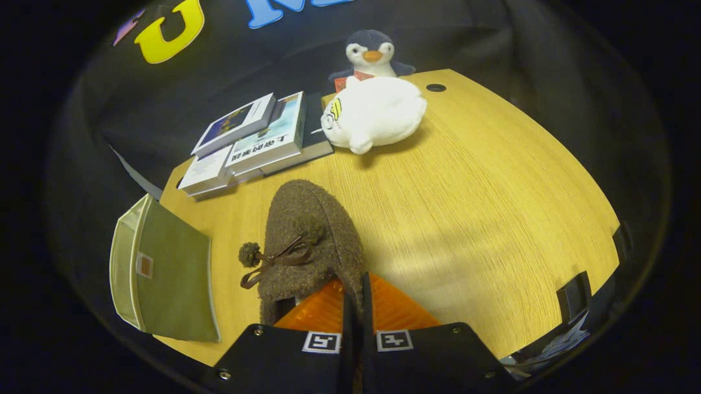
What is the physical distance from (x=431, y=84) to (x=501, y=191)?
0.415 meters

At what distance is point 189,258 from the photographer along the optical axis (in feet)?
0.905

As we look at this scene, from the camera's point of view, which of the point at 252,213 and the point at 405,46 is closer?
the point at 252,213

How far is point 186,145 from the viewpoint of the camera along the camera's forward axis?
0.652 m

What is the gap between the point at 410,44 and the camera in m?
0.468

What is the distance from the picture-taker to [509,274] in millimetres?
186

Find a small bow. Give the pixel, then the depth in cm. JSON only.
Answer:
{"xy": [306, 248], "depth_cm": 12.8}

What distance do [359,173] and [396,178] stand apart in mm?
63

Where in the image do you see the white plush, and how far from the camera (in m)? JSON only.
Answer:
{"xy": [378, 114], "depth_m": 0.307}

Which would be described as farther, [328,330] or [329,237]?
[329,237]

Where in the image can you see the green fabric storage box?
(164, 276)

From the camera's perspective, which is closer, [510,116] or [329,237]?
[329,237]

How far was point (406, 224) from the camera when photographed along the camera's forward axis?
0.267 meters

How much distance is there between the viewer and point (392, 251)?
0.819 feet

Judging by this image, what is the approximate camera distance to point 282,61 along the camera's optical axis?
0.510 metres

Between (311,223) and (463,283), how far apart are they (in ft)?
0.628

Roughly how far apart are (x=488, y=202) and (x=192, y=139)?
94.7 centimetres

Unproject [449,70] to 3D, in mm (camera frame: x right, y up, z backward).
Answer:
(324, 485, -529)

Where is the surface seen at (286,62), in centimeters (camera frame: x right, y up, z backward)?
(-20.6, 48.2, -51.6)

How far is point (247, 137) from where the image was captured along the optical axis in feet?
1.353
